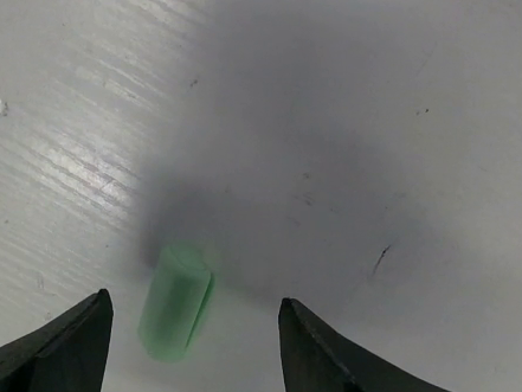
Operator: Report fingertip-to-mint-green pen cap range. Give it in mm.
Robot: 24 mm
